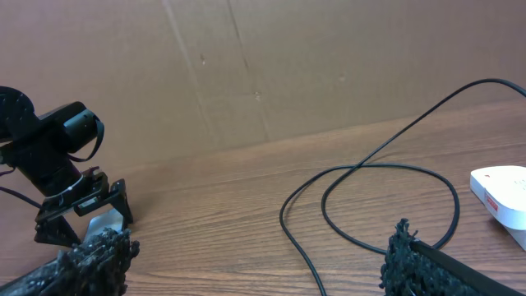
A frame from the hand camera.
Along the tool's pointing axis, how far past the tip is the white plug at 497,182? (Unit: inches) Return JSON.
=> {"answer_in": 7.2}
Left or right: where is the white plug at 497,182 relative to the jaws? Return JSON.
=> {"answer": "right"}
